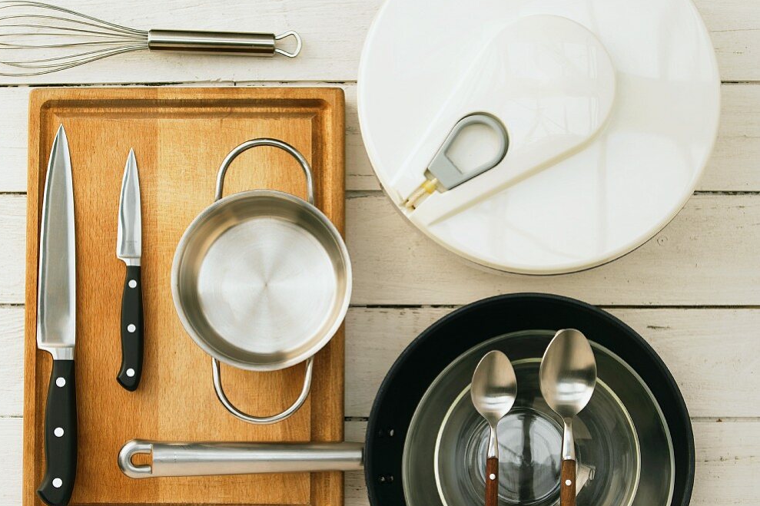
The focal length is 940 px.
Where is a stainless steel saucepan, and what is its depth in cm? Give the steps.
Pixel: (261, 280)
Opposite edges: (259, 422), (263, 138)
Size in pixels = sqrt((263 - 259)**2 + (422 - 138)**2) = 284 px
Actual size ~ 23.6 cm
Depth = focal length * actual size / size in pixels = 940 * 23.6 / 284 = 78.1 cm
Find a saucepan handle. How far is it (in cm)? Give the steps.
Pixel: (237, 458)
Opposite edges: (117, 459), (363, 456)
Size in pixels = sqrt((363 - 117)**2 + (459 - 456)**2) = 246 px
Actual size ~ 19.5 cm
Depth = focal length * actual size / size in pixels = 940 * 19.5 / 246 = 74.5 cm
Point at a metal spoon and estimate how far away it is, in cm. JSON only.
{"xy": [568, 402], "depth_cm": 75.1}
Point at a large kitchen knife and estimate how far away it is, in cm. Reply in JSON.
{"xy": [58, 325], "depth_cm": 77.8}
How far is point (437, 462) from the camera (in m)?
0.782
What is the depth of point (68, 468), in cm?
77.2
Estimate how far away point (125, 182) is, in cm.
78.7
